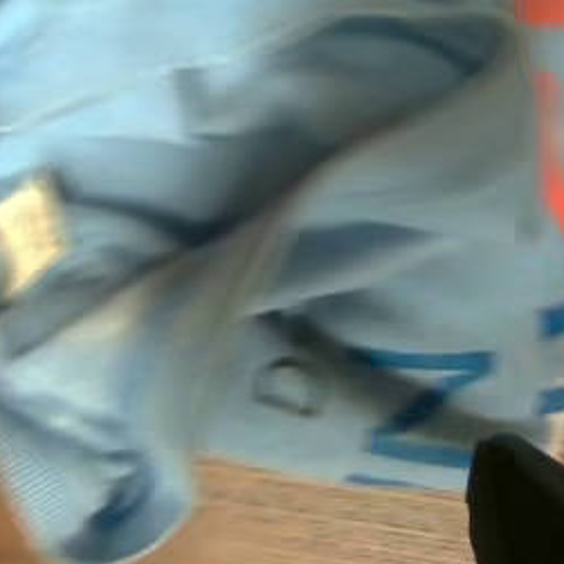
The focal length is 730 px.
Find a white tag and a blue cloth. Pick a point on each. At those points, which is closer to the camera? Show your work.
White tag: at (25, 216), depth ≈ 20.3 cm
Blue cloth: at (194, 30), depth ≈ 18.0 cm
Compare the depths: 18.0 < 20.3
Closer to the camera: blue cloth
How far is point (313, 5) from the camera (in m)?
0.17
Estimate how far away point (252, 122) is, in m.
0.18
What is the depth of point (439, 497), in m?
0.24
